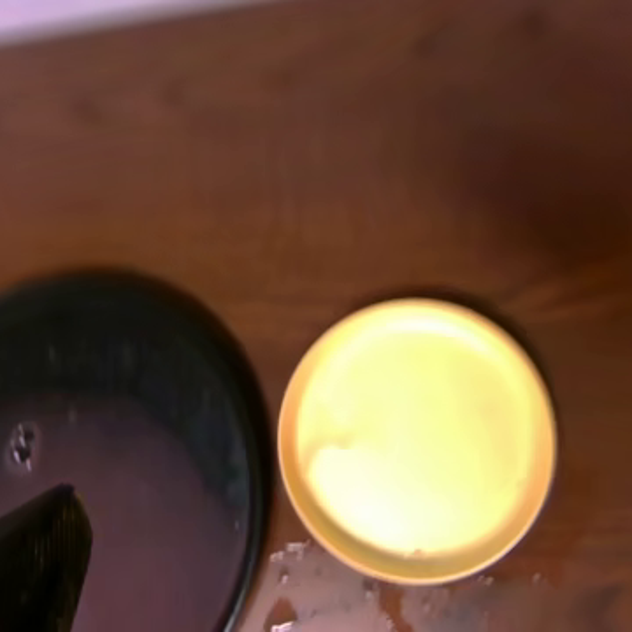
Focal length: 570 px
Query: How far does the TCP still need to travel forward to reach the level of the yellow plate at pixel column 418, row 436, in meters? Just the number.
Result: 0.267
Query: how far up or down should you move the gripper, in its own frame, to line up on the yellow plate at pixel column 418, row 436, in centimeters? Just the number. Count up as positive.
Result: -18.0
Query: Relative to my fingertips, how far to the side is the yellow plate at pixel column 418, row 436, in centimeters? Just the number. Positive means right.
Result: 4.6
